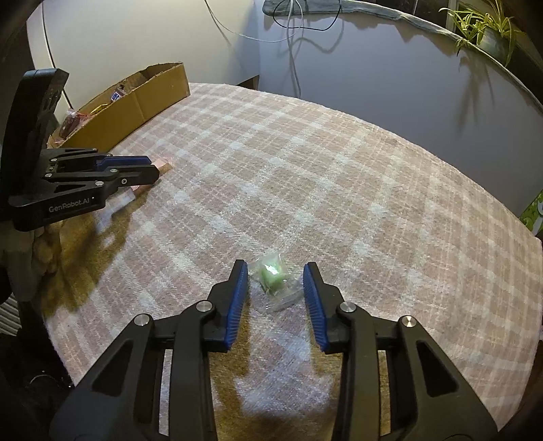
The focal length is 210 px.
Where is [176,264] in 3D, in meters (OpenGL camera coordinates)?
(-0.067, -0.036, -0.132)

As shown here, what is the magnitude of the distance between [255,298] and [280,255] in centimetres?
3.3

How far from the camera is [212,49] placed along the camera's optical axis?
0.452 m

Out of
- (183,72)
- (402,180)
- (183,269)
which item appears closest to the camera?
(183,269)

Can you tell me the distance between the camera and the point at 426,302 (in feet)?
0.348

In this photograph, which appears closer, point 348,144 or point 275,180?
point 275,180

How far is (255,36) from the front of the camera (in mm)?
533

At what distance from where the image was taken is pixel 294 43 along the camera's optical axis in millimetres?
507

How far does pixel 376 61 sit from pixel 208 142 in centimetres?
54.7

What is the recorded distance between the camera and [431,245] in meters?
0.130

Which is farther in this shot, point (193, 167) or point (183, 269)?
point (193, 167)

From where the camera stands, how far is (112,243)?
14.1 centimetres

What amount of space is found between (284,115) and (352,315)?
0.746 feet

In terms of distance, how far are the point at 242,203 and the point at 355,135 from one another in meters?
0.147

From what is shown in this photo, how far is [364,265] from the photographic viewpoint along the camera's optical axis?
12.7 cm

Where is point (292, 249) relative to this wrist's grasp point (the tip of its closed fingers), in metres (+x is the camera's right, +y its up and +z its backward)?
(0.012, 0.013, -0.008)

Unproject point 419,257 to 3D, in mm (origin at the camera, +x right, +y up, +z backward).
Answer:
(111, -33, -125)

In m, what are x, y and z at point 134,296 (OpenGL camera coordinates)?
(-0.099, -0.060, -0.116)

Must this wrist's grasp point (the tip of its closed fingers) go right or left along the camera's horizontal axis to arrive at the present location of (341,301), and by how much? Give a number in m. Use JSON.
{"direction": "right", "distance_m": 0.029}

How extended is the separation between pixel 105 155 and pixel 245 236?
0.165 meters

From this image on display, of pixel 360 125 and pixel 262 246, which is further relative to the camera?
pixel 360 125

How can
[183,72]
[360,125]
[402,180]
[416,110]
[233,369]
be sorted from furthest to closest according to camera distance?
[416,110] > [183,72] > [360,125] > [402,180] > [233,369]

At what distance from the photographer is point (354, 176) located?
172mm

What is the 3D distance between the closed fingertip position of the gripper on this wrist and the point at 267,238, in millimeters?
24

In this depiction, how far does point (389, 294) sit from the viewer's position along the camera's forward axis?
0.373 feet

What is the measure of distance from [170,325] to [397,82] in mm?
678

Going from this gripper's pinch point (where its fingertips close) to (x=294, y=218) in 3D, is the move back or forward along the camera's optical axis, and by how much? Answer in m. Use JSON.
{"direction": "forward", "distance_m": 0.022}
